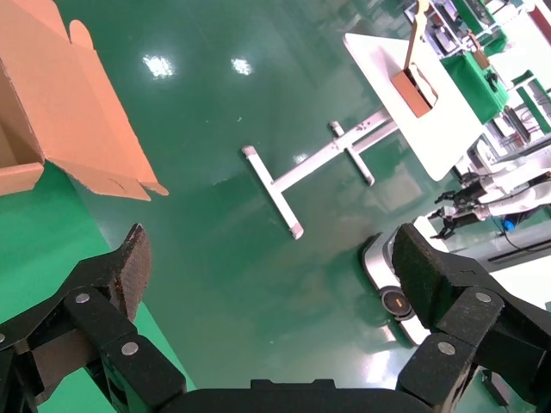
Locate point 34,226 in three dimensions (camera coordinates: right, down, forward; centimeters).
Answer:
(-24.4, 2.0, 35.9)

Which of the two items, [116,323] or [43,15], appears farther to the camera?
[43,15]

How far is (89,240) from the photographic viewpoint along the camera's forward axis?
1.316ft

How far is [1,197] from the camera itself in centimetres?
34.9

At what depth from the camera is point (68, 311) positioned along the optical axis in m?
0.092

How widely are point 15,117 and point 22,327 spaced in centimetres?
35.0

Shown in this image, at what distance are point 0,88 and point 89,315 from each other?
37.3 cm

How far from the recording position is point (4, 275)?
32.2cm

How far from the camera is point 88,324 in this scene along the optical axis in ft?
0.280

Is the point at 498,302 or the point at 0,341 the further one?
the point at 498,302

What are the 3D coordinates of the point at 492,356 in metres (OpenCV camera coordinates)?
(0.057, 0.040, 0.102)

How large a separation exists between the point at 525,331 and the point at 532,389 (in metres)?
0.015

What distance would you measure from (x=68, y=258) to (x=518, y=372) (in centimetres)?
39.1

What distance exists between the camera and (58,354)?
0.089 m

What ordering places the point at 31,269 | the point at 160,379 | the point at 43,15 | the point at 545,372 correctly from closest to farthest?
1. the point at 160,379
2. the point at 545,372
3. the point at 31,269
4. the point at 43,15

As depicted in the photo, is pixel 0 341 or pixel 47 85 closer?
pixel 0 341

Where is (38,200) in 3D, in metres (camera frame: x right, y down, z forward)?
(-0.249, -0.006, 0.374)

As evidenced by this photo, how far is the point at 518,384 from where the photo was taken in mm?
100

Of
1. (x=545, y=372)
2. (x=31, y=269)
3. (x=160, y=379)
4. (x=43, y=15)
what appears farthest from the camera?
(x=43, y=15)

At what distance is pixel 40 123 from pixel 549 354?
0.417 m

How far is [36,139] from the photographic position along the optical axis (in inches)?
13.53

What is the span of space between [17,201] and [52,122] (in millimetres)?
91

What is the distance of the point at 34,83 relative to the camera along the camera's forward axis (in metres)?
0.372
